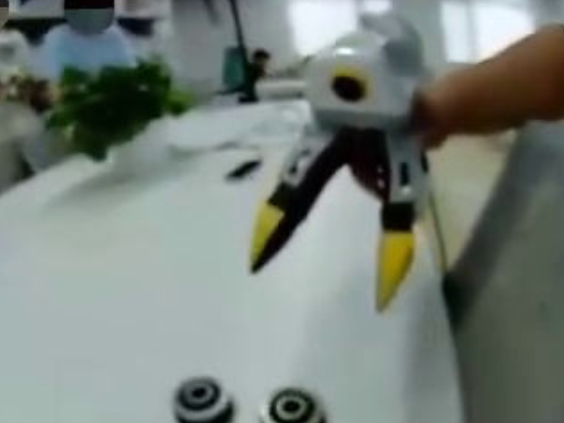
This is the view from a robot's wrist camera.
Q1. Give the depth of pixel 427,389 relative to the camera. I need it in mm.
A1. Depth: 247 mm.

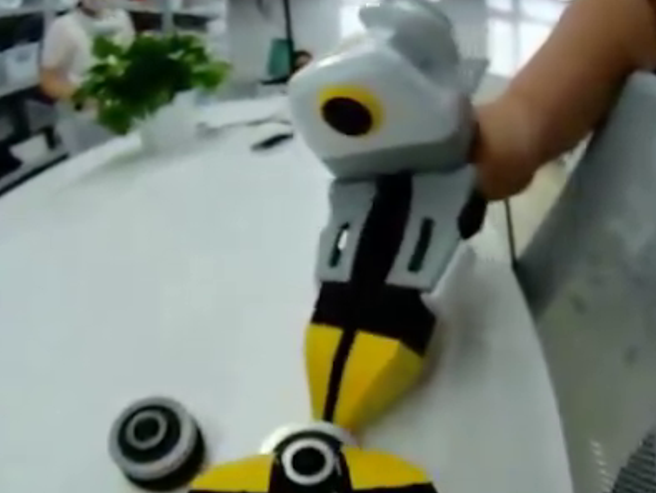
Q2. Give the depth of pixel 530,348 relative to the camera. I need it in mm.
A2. Depth: 179 mm.

